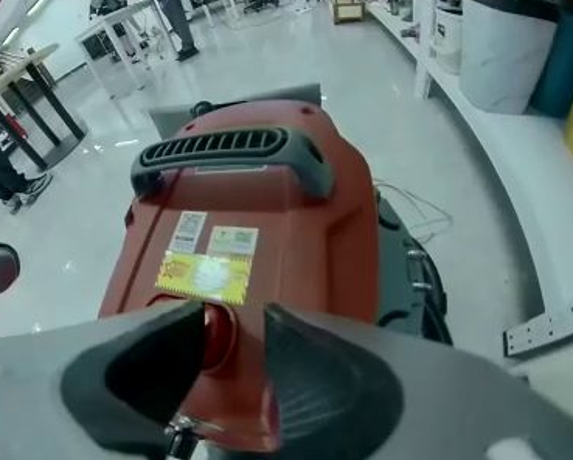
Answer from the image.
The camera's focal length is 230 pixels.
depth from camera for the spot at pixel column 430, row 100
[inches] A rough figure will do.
34 inches

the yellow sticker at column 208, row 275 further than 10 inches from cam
no

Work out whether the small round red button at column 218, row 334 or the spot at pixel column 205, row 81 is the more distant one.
the spot at pixel column 205, row 81

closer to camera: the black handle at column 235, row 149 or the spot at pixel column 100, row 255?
the black handle at column 235, row 149

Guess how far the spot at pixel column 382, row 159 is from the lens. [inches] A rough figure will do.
29 inches

